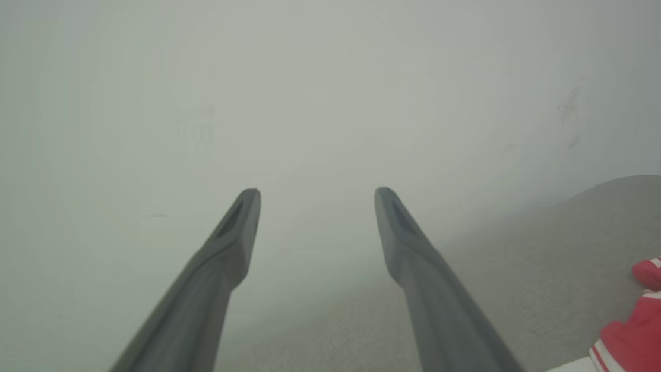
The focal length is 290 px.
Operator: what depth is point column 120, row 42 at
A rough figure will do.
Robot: I'd say 14 in.
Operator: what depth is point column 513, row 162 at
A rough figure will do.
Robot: I'd say 24 in.
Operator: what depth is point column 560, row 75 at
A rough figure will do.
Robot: I'd say 23 in.
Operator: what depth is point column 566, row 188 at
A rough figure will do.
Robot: I'd say 26 in.
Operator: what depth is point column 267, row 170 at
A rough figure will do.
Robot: I'd say 18 in.
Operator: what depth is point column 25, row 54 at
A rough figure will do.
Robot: I'd say 13 in.
